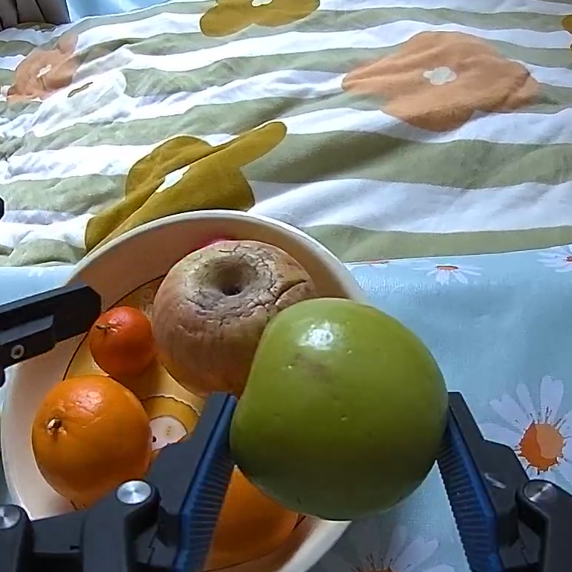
the large green apple near (342, 411) distance from viewpoint (millimetres): 85
width of the large green apple near (342, 411) in scene (millimetres): 43
